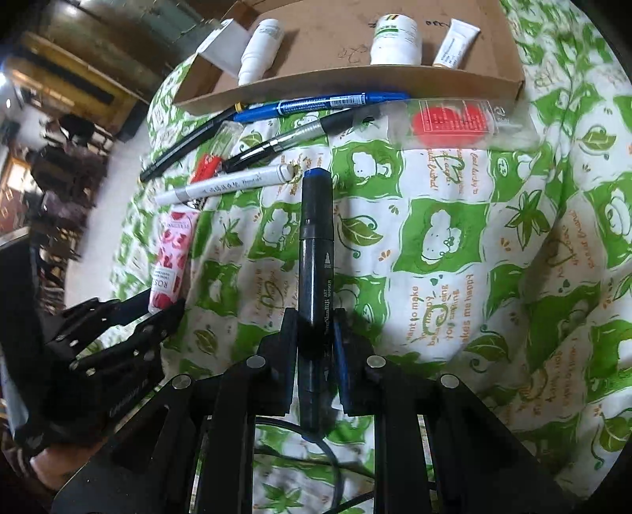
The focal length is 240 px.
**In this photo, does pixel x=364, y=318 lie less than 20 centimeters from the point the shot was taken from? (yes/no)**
Yes

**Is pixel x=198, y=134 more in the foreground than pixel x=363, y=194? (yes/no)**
No

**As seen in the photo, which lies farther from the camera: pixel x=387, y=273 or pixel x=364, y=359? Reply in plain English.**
Of pixel x=387, y=273 and pixel x=364, y=359, the one sitting further away is pixel x=387, y=273.

